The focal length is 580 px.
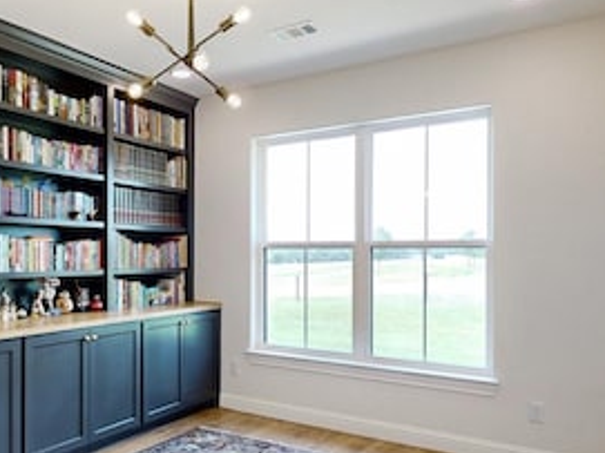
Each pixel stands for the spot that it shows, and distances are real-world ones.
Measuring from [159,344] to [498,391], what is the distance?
224cm

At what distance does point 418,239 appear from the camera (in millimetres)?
4180

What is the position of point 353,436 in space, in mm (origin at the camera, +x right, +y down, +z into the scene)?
(325, 1487, 4163)

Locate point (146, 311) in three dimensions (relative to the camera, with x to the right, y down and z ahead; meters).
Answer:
(-1.16, 0.62, 4.10)

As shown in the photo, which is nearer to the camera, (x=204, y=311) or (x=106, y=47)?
(x=106, y=47)

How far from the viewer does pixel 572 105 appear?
3.74m

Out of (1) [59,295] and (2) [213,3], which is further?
(1) [59,295]

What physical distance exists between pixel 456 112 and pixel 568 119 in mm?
641

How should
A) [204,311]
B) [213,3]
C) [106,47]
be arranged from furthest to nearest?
[204,311] > [106,47] > [213,3]

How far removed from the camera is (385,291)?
14.0 ft

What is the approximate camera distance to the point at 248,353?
4.65 metres

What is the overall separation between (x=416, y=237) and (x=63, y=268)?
2.42 meters

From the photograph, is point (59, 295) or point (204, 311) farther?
point (204, 311)

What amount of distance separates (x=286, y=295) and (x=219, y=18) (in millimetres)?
2199

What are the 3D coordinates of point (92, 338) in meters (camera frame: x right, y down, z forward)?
(-1.32, 0.70, 3.44)

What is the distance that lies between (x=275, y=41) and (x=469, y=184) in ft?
5.14

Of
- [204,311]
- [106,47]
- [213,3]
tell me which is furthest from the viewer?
[204,311]

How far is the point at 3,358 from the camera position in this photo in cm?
286

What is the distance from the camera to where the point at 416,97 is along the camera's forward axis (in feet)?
13.6

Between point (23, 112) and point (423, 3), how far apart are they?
2384mm

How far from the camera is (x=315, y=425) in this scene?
14.3 feet

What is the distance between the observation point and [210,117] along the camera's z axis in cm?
489

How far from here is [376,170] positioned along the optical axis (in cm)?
437
